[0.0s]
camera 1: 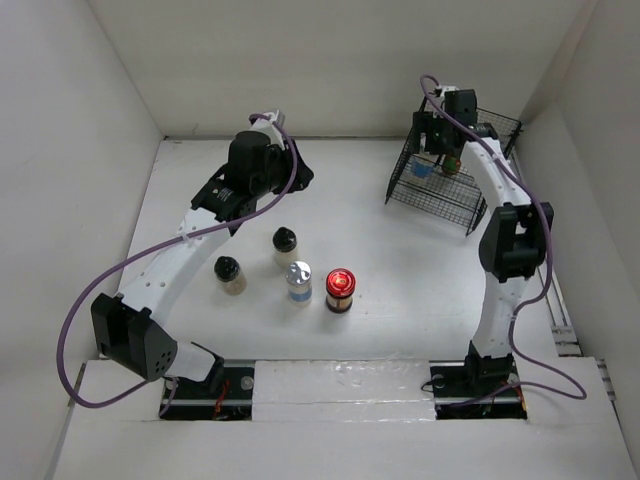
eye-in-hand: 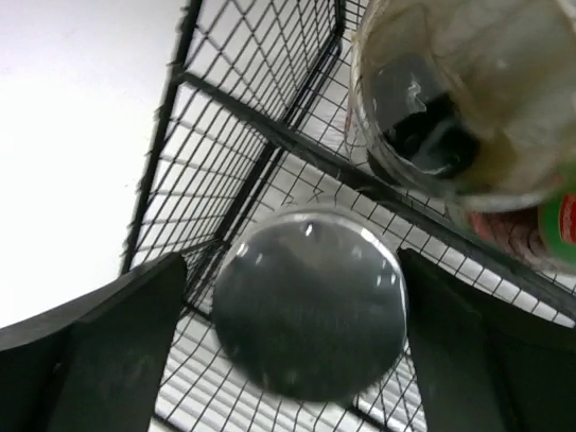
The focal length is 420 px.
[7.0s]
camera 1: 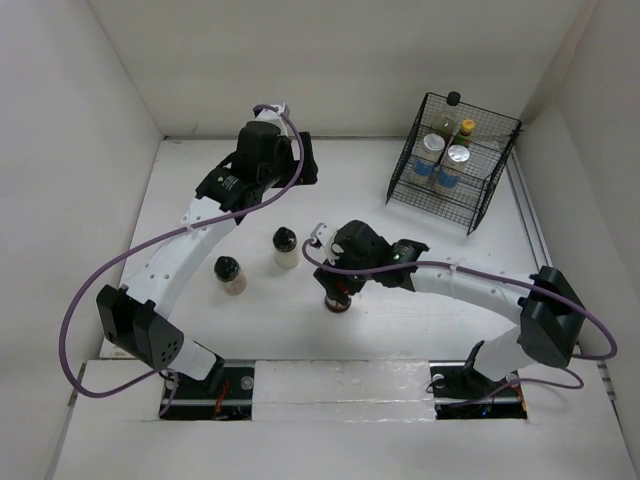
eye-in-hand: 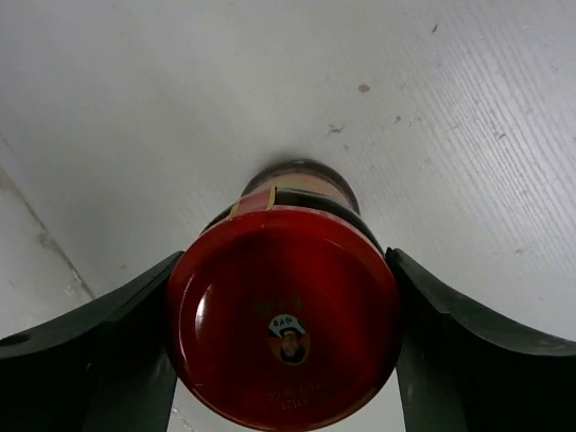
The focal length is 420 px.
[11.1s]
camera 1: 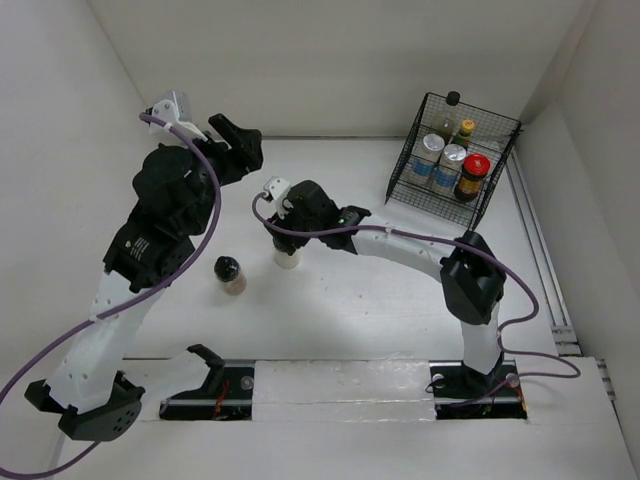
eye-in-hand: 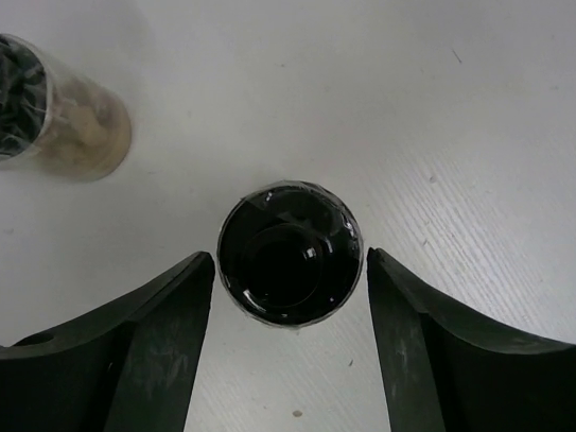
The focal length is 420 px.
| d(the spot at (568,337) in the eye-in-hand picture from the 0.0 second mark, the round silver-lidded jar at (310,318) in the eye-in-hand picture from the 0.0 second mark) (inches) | 2.4 |
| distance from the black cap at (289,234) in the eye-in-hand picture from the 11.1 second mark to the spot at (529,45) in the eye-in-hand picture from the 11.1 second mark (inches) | 9.4 |
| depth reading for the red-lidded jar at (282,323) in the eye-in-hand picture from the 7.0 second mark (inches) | 4.5 |
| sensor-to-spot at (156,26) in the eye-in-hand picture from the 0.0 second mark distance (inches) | 12.3 |
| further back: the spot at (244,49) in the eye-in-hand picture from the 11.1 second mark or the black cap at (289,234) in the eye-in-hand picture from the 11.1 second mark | spot at (244,49) in the eye-in-hand picture from the 11.1 second mark |
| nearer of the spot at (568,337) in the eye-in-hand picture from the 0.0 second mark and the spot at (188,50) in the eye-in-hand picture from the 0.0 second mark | spot at (568,337) in the eye-in-hand picture from the 0.0 second mark |
